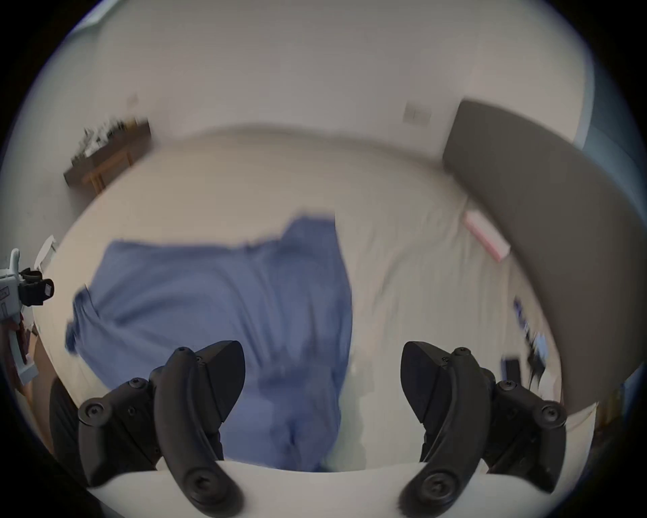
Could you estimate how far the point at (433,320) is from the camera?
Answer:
0.316 meters
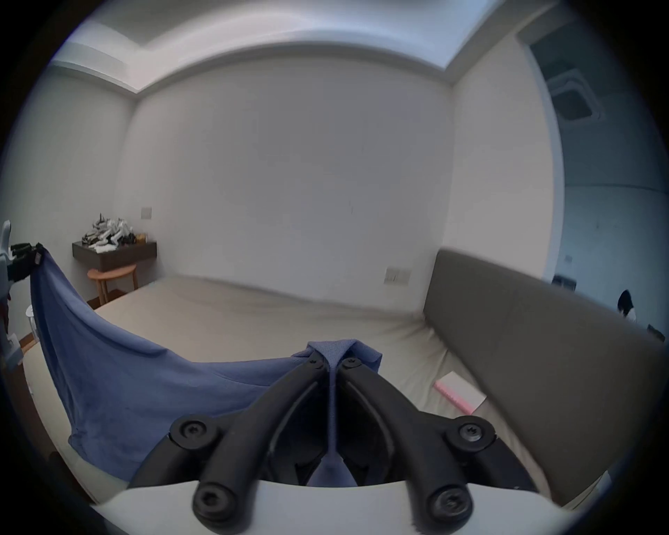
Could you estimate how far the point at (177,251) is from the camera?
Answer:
1.291 meters
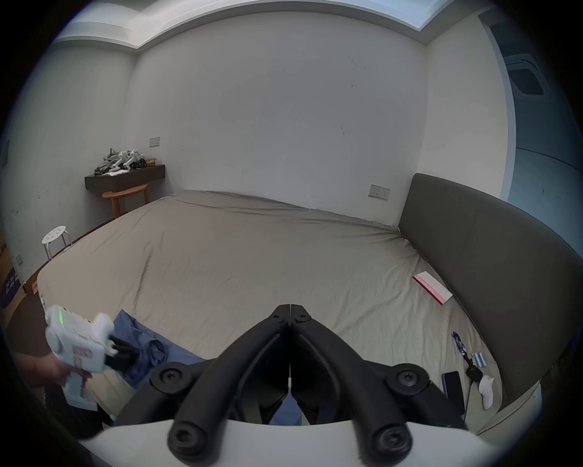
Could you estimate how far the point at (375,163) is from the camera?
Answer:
1.164 meters
